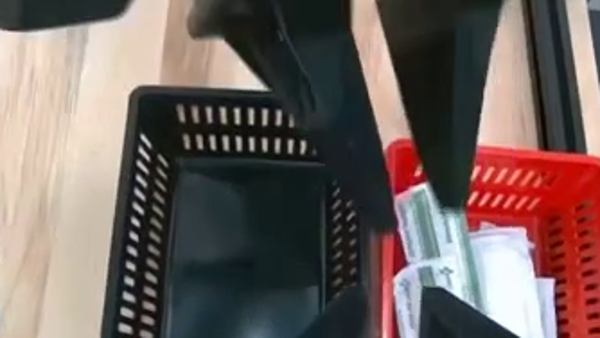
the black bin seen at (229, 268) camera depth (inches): 12.1
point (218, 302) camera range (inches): 11.8
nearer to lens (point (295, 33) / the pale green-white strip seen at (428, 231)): point (295, 33)
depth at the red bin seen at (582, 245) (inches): 11.2
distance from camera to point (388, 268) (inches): 10.0
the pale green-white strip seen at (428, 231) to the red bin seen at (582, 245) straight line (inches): 3.3
